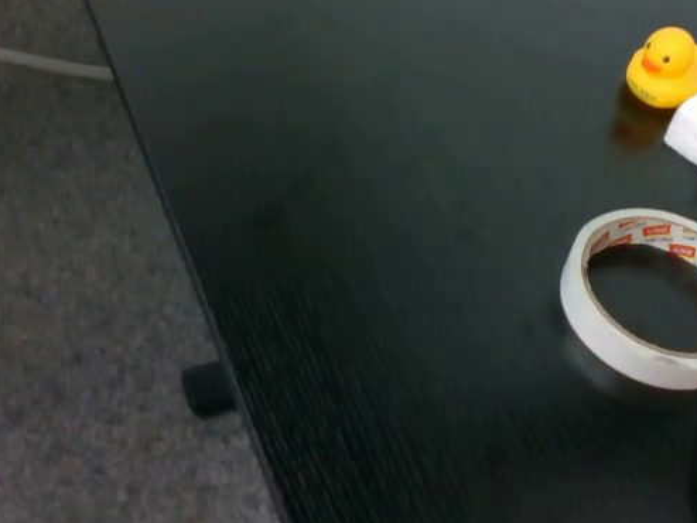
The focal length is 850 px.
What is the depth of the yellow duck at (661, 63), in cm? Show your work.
Real span: about 3.5 cm
Endpoints: (644, 45), (690, 95)
Span in pixels = sqrt((690 - 644)^2 + (95 - 45)^2) = 68 px
Distance = focal length * real span / span in pixels = 850 * 3.5 / 68 = 43.8 cm
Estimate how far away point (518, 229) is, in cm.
38.3
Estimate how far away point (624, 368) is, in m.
0.337
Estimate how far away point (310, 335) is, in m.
0.331
